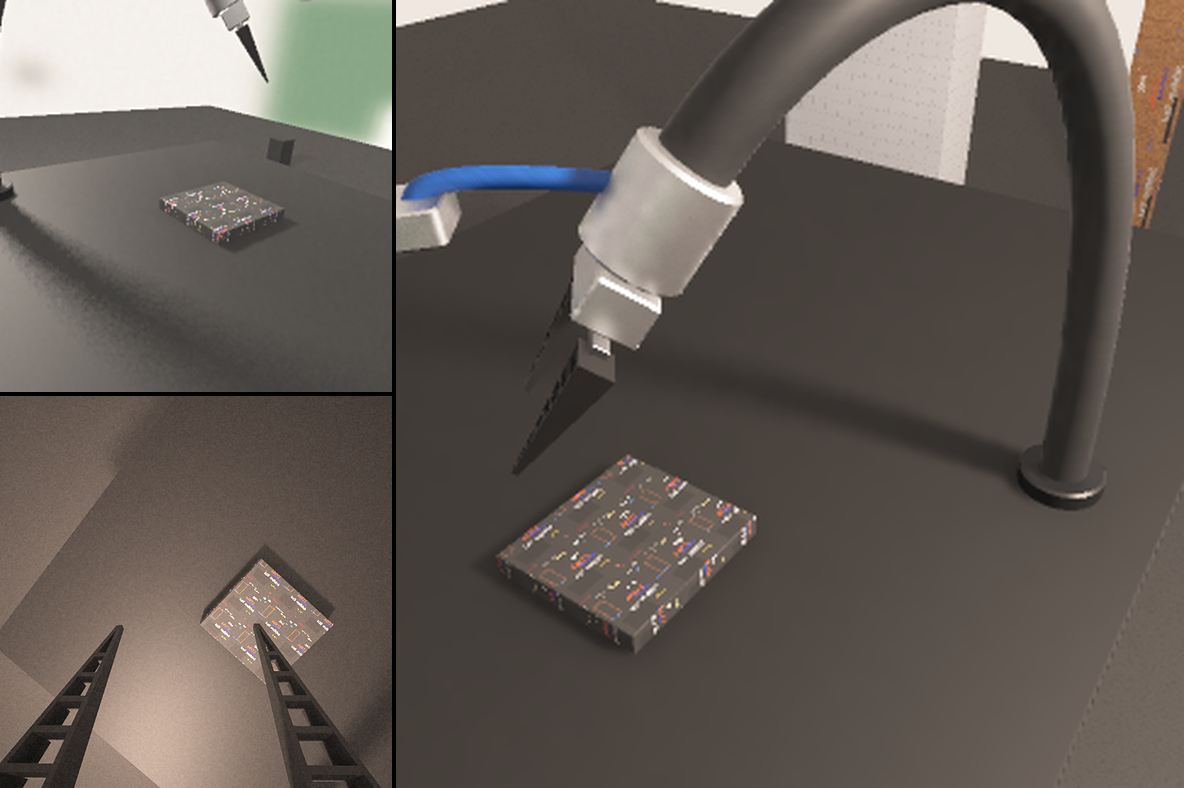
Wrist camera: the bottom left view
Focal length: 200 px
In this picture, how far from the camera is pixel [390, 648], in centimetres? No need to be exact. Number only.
38
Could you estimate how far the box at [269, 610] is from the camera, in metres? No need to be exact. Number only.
0.36
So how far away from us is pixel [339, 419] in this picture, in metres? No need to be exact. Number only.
0.35
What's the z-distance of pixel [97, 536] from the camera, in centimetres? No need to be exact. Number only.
39
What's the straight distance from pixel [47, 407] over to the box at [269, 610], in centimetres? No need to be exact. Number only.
159
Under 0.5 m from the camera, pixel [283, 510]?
yep
